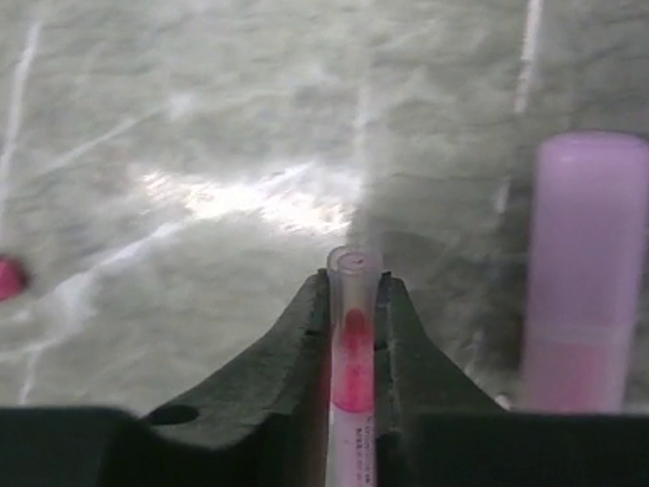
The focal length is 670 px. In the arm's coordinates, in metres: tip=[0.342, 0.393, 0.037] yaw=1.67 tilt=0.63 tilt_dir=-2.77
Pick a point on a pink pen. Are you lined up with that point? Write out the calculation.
Pink pen: at (353, 267)
Where the gripper would land if it went straight down: (355, 293)
Error right in the picture ≈ -0.003 m
Error up in the picture ≈ 0.003 m
Picture right, in the arm's axes = (cos(yaw), sin(yaw)) = (cos(1.67), sin(1.67)) = (-0.099, 0.995)
Picture up, in the arm's axes = (-sin(yaw), cos(yaw)) = (-0.995, -0.099)
Move = error right · picture right + error up · picture up = -0.003 · (-0.099, 0.995) + 0.003 · (-0.995, -0.099) = (-0.003, -0.003) m
Target = tip + move = (0.342, 0.393) + (-0.003, -0.003) = (0.339, 0.390) m
Distance to move = √((-0.003)² + (-0.003)²) = 0.004 m
Lined up (within 0.02 m)? 0.004 < 0.02, so yes
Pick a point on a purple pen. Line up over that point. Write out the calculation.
Purple pen: at (595, 174)
Where the gripper would land if it went straight down: (355, 293)
Error right in the picture ≈ 0.050 m
Error up in the picture ≈ 0.029 m
Picture right, in the arm's axes = (cos(yaw), sin(yaw)) = (cos(1.67), sin(1.67)) = (-0.099, 0.995)
Picture up, in the arm's axes = (-sin(yaw), cos(yaw)) = (-0.995, -0.099)
Move = error right · picture right + error up · picture up = 0.050 · (-0.099, 0.995) + 0.029 · (-0.995, -0.099) = (-0.034, 0.047) m
Target = tip + move = (0.342, 0.393) + (-0.034, 0.047) = (0.308, 0.440) m
Distance to move = √((-0.034)² + 0.047²) = 0.058 m
Lined up to begin with (within 0.02 m)? 0.058 ≥ 0.02, so no
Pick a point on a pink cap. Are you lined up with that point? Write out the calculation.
Pink cap: at (0, 278)
Where the gripper would land if it went straight down: (355, 293)
Error right in the picture ≈ -0.103 m
Error up in the picture ≈ -0.007 m, ignoring height (the point only appears above the landing spot because of the viewpoint)
Picture right, in the arm's axes = (cos(yaw), sin(yaw)) = (cos(1.67), sin(1.67)) = (-0.099, 0.995)
Picture up, in the arm's axes = (-sin(yaw), cos(yaw)) = (-0.995, -0.099)
Move = error right · picture right + error up · picture up = -0.103 · (-0.099, 0.995) + (-0.007) · (-0.995, -0.099) = (0.017, -0.102) m
Target = tip + move = (0.342, 0.393) + (0.017, -0.102) = (0.359, 0.291) m
Distance to move = √(0.017² + (-0.102)²) = 0.103 m
Lined up (within 0.02 m)? 0.103 ≥ 0.02, so no
